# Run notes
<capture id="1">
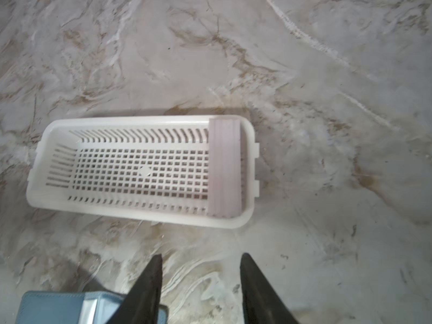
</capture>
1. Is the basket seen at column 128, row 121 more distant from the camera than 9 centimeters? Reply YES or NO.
YES
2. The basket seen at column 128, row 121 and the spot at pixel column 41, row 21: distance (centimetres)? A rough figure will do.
36 centimeters
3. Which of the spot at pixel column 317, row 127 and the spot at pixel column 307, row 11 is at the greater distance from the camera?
the spot at pixel column 307, row 11
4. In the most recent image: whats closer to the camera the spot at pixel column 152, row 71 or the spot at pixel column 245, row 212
the spot at pixel column 245, row 212
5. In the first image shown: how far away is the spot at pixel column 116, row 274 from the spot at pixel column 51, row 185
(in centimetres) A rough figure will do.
14 centimeters
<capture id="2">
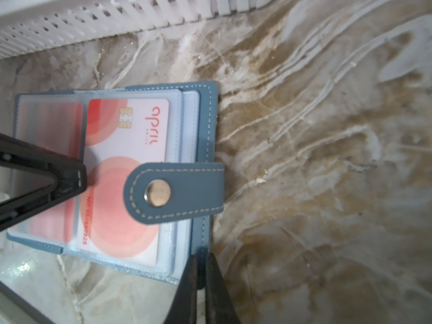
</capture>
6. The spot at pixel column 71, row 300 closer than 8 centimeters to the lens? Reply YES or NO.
NO
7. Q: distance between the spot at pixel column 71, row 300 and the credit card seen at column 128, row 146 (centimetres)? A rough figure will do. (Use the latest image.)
11 centimeters
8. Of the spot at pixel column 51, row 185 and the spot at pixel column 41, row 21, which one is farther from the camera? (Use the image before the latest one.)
the spot at pixel column 41, row 21
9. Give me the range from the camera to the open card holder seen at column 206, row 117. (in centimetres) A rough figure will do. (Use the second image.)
9 centimeters
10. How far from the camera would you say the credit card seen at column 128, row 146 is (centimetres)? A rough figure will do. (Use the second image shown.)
10 centimeters
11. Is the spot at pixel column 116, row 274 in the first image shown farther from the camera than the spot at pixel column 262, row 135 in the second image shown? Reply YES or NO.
YES
